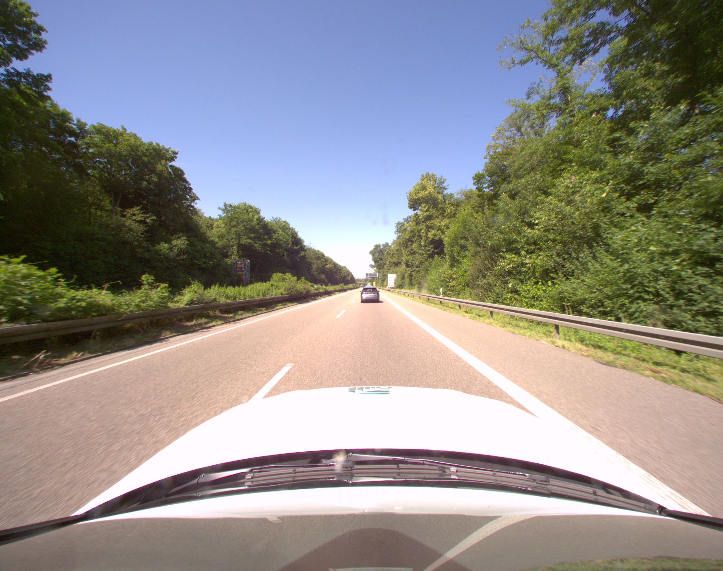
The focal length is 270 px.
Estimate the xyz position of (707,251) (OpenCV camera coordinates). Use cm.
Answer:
(753, -72, 598)

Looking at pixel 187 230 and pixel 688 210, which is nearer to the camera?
pixel 688 210

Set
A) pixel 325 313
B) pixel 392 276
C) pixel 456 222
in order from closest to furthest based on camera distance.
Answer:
pixel 325 313
pixel 456 222
pixel 392 276

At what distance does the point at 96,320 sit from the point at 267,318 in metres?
7.00

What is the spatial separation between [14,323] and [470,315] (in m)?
14.3

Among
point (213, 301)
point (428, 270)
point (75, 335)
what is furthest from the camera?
point (428, 270)

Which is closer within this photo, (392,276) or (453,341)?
(453,341)

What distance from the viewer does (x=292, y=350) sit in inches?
258

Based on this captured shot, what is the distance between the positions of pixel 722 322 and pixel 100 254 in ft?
119

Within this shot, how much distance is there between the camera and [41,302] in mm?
5842

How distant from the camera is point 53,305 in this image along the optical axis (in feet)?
18.7

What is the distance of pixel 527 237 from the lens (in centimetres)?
1329

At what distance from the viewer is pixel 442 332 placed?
349 inches

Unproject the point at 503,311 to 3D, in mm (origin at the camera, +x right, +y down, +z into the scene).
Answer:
(5113, 1037, 10142)

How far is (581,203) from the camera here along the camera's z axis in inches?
428

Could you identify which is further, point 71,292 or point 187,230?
point 187,230

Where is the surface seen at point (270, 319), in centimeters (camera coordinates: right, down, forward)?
(-452, 167, 1279)

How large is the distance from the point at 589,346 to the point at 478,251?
12180 millimetres

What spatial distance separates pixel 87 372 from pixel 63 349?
1914 millimetres

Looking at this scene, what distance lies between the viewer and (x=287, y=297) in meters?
22.6

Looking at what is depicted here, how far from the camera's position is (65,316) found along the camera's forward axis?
5.99 meters

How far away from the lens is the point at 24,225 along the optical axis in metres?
19.3

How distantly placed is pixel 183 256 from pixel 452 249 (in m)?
33.0
